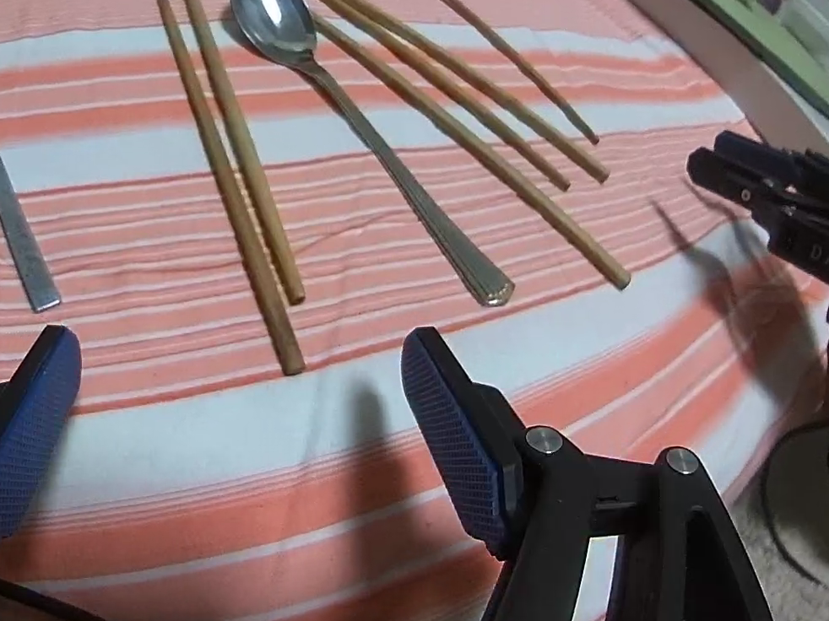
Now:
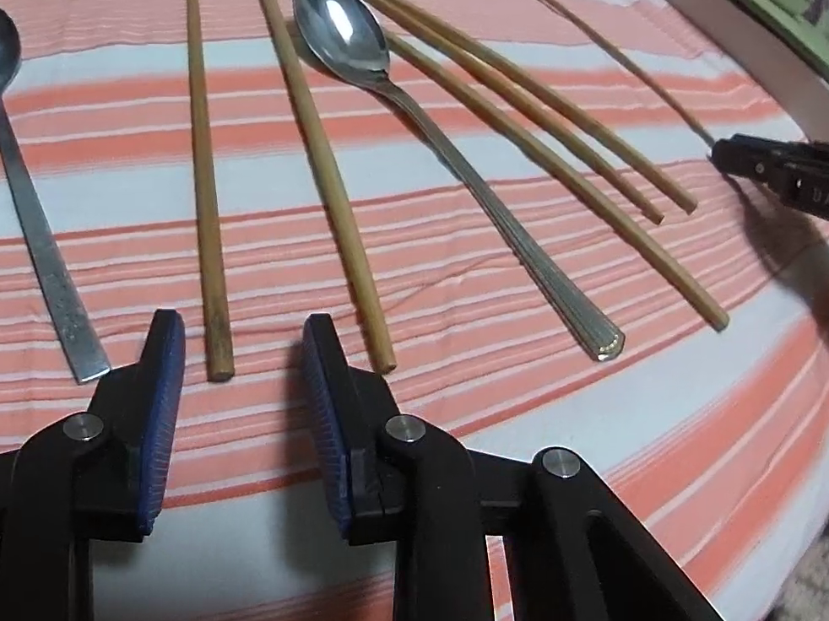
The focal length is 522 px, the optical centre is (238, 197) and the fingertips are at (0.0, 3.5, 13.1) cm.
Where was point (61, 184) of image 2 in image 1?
[24, 152]
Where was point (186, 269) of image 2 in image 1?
[127, 219]
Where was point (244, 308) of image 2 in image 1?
[173, 250]
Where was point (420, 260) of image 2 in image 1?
[326, 214]
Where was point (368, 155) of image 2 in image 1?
[287, 126]
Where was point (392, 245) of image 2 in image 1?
[301, 202]
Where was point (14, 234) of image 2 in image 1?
out of view
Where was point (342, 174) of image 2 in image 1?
[255, 143]
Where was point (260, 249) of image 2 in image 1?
[188, 203]
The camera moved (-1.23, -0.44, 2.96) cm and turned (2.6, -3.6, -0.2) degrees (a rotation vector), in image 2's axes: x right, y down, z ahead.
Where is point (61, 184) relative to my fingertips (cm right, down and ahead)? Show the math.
Match in image 1: (24, 152)
Lens distortion: small
Corrected for the turn = (24, 152) rotated by (-2.6, 3.6, 0.2) degrees = (62, 176)
Parallax in y = 176 - 184 = -8 px, too small to triangulate
Depth ≈ 16.2 cm
Right of the camera ≈ -5.7 cm
Down from the camera ≈ -0.4 cm
Offset = (right, down, depth) - fingertips = (-5.7, -0.4, 16.2) - (0.0, 3.5, 13.1) = (-5.7, -3.9, 3.1) cm
Between the fingers? no
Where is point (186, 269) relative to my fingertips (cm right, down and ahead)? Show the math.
Match in image 1: (127, 219)
Lens distortion: small
Corrected for the turn = (127, 219) rotated by (-2.6, 3.6, 0.2) degrees = (160, 242)
Parallax in y = 242 - 269 = -27 px
Pixels from centre = 242 - 197 = 45 px
Depth = (focal length * move down - pixels from centre * move ahead) / parallax = (522 * (-0.44) - 45 * 2.96) / (-27) = (-229.68 - 133.2) / (-27) = -362.88 / (-27) = 13.4 cm
Right of the camera = (x - centre x) * depth / focal length = (186 - 238) * 13.4 / 522 = -1.3 cm
Down from the camera = (y - centre y) * depth / focal length = (269 - 197) * 13.4 / 522 = 1.8 cm
Offset = (right, down, depth) - fingertips = (-1.3, 1.8, 13.4) - (0.0, 3.5, 13.1) = (-1.3, -1.7, 0.3) cm
Between the fingers? maybe
